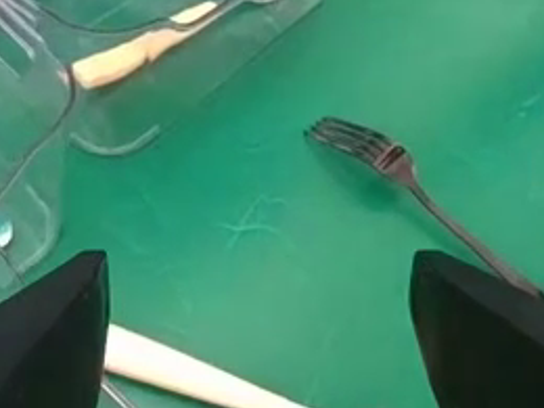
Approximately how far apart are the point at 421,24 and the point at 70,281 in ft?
1.442

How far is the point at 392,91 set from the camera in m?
0.444

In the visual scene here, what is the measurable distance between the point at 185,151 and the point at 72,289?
30.2cm

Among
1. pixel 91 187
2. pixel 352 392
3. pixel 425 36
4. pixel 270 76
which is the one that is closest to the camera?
pixel 352 392

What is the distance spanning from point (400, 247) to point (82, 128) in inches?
7.41

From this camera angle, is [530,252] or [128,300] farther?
[530,252]

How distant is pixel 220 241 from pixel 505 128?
0.206 meters

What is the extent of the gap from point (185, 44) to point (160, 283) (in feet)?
0.524

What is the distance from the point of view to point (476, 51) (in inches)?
18.91

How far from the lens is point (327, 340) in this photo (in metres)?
0.339

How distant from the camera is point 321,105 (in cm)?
42.5

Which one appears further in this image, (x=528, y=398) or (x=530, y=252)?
(x=530, y=252)

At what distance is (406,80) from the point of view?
453 millimetres

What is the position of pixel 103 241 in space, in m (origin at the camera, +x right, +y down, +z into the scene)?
(-0.087, 0.019, 0.344)

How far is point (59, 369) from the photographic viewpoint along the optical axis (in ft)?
0.258

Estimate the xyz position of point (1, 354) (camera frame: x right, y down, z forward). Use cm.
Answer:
(-2.8, 1.6, 6.9)

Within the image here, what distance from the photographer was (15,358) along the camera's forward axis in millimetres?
68

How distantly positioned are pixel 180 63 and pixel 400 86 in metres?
0.144

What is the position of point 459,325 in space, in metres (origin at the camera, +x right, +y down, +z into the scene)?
(0.024, 0.016, 0.094)

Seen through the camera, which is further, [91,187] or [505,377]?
[91,187]

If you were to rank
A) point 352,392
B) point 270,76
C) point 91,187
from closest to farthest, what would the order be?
point 352,392
point 91,187
point 270,76

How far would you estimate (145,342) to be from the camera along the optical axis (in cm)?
30.0

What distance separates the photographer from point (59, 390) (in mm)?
79
